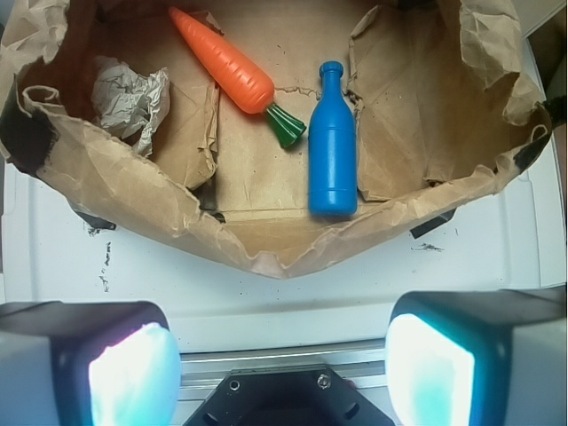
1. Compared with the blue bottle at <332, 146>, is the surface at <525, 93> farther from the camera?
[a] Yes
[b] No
b
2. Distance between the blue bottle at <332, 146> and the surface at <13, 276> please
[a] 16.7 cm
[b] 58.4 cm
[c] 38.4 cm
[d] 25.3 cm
d
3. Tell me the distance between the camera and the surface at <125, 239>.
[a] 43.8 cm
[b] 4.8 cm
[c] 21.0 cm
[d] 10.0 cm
c
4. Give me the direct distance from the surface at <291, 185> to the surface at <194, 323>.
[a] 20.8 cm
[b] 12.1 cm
b
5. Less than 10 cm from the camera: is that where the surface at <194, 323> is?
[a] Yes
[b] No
b
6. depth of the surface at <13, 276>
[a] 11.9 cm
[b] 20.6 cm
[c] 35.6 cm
b
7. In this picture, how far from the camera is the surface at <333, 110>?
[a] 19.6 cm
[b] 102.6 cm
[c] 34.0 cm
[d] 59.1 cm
a
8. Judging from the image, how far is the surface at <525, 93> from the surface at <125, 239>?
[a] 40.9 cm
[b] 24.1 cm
b
